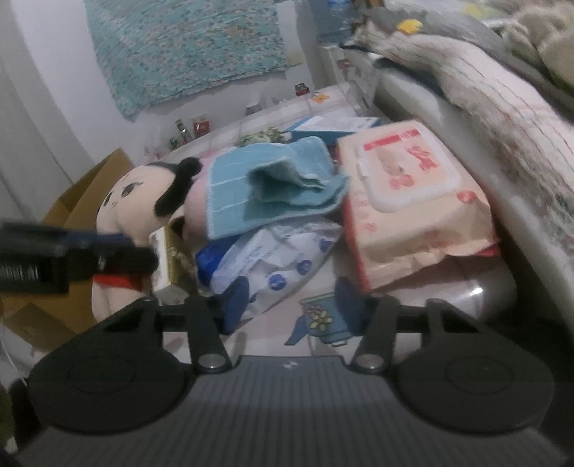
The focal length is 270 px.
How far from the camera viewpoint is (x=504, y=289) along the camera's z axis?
6.24 inches

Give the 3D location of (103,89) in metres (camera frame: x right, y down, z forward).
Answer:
(-1.344, -0.966, 1.374)

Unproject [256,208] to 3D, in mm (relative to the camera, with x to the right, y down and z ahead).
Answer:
(-31, -14, 231)

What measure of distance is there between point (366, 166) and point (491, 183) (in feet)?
0.387

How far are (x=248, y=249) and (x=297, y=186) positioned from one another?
6.7 cm

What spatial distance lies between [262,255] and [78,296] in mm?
309

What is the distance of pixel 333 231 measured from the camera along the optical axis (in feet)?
0.779

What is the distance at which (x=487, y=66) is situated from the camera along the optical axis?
176mm

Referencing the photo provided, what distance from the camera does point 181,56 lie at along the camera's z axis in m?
1.396

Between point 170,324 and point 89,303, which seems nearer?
point 170,324

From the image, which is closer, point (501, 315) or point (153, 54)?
point (501, 315)

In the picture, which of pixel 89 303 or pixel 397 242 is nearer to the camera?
pixel 397 242

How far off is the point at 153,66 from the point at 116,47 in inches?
14.16

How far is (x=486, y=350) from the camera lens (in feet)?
0.172

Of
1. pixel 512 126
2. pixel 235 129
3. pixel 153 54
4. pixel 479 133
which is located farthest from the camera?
pixel 153 54

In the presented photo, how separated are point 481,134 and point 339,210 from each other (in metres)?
0.152

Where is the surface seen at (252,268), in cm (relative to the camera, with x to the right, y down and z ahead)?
(-3.3, 3.5, 21.3)

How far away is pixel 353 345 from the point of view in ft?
0.615

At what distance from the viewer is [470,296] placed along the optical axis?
16.9cm

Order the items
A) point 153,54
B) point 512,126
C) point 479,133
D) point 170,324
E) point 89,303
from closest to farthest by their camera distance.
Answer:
point 170,324 < point 512,126 < point 479,133 < point 89,303 < point 153,54

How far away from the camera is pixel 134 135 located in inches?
65.80

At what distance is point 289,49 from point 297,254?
65.60 inches

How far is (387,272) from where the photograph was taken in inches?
7.42
